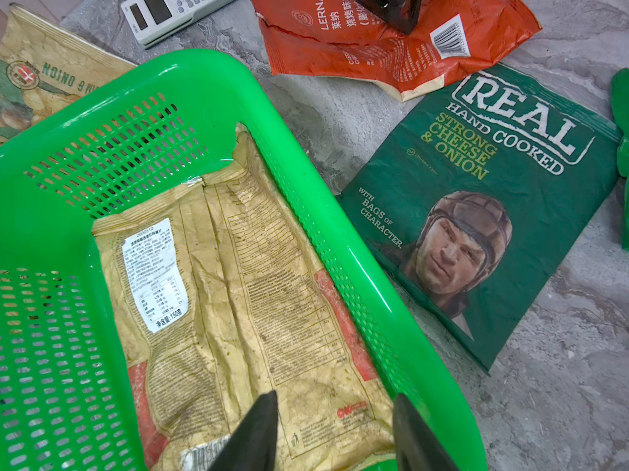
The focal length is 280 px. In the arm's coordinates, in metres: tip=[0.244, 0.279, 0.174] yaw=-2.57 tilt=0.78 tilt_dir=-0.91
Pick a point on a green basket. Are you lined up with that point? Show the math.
Green basket: pixel (191, 73)
Where the gripper would land, going straight down: (351, 374)
Gap right in the image ≈ -0.128 m
Gap up in the image ≈ 0.220 m
Image right, in the arm's axes = (cos(yaw), sin(yaw)) = (cos(-2.57), sin(-2.57)) = (-0.841, -0.541)
Image up, in the arm's axes = (-sin(yaw), cos(yaw)) = (0.541, -0.841)
Move = gap right · image right + gap up · image up = -0.128 · (-0.841, -0.541) + 0.220 · (0.541, -0.841) = (0.227, -0.116) m
Goal = tip + move = (0.244, 0.279) + (0.227, -0.116) = (0.471, 0.163) m
Length of the move = √(0.227² + (-0.116)²) = 0.255 m
Lined up (within 0.02 m)? 0.255 ≥ 0.02, so no
